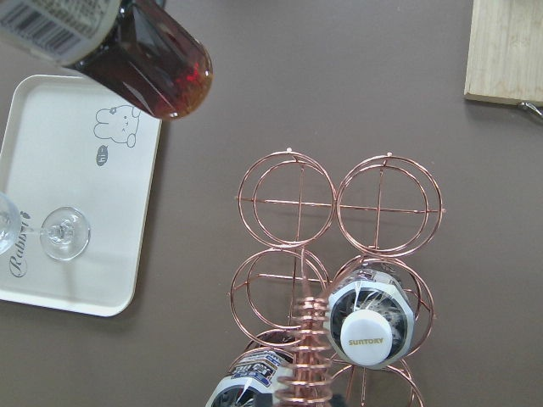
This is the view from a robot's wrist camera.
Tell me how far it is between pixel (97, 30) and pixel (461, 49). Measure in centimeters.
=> 45.0 cm
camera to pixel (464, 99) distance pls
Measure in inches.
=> 18.6 in
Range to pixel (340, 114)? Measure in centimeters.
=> 49.0 cm
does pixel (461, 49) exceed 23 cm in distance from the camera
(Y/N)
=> Y
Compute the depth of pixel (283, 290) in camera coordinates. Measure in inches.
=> 18.5 in
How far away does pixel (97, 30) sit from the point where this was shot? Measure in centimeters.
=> 17.3 cm
